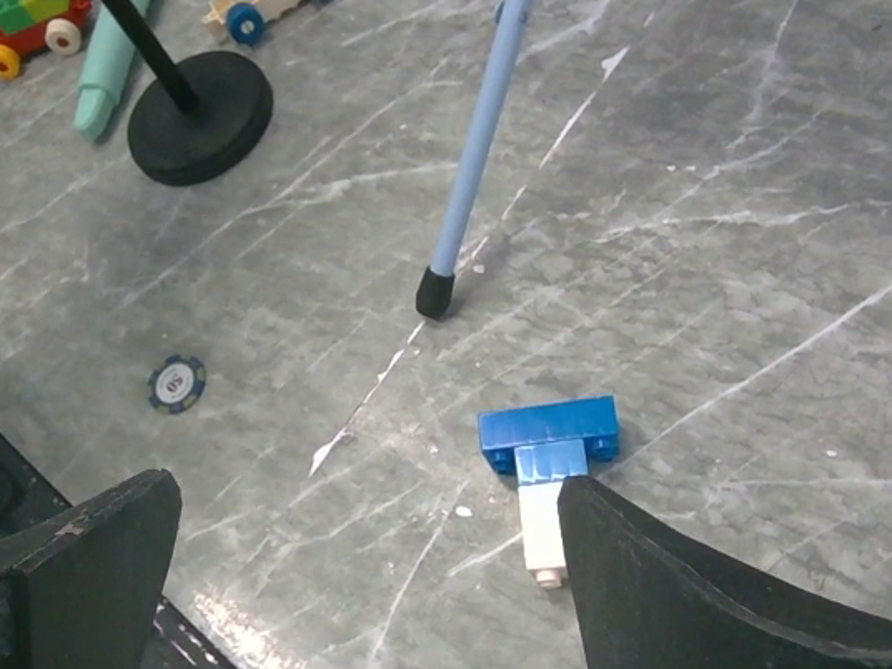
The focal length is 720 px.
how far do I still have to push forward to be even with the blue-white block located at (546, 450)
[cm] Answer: 11.5
